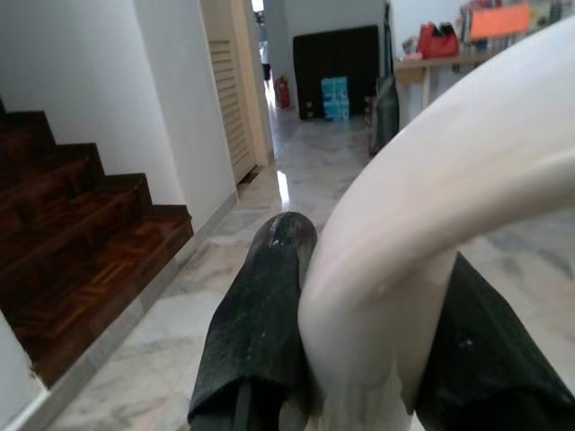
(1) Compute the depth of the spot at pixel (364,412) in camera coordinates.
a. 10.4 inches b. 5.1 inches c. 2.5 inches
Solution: c. 2.5 inches
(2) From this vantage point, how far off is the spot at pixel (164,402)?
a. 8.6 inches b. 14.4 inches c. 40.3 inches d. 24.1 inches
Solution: c. 40.3 inches
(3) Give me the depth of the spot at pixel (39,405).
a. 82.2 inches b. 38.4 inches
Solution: b. 38.4 inches
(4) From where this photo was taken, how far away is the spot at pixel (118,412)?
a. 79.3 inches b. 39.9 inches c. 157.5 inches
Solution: b. 39.9 inches
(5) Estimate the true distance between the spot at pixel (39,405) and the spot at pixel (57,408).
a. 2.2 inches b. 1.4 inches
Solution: a. 2.2 inches
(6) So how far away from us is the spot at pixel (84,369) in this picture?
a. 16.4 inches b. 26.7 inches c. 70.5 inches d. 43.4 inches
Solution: d. 43.4 inches
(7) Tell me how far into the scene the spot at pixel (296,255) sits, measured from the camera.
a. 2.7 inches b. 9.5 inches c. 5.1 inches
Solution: a. 2.7 inches
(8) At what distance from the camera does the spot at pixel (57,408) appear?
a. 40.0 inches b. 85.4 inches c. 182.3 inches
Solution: a. 40.0 inches
